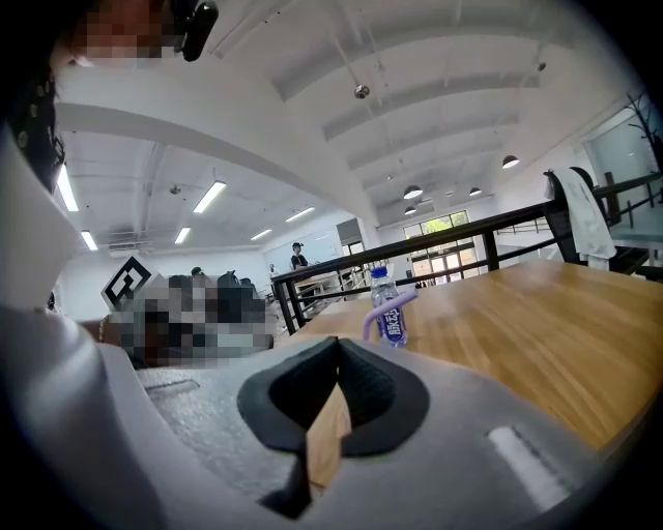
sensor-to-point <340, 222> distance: 6.03 meters
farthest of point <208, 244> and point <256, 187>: point <208, 244>
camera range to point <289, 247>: 6.16 meters
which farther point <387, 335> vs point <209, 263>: point <209, 263>
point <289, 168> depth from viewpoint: 1.74 meters
